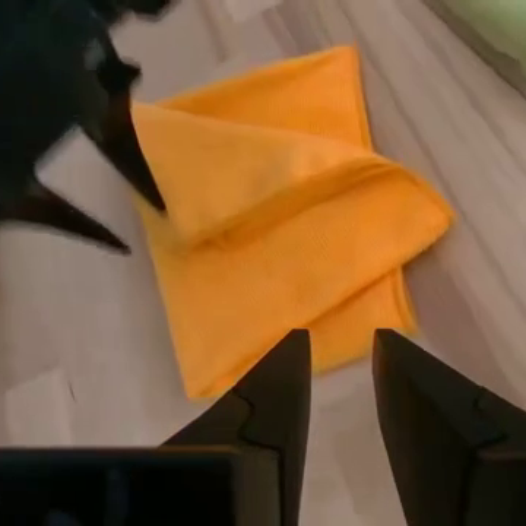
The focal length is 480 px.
Only counting the approach direction, the orange towel @ (276, 219) is forward of the fingertip plane by 16.5 cm.
To reach the orange towel @ (276, 219), the hand has to go left.
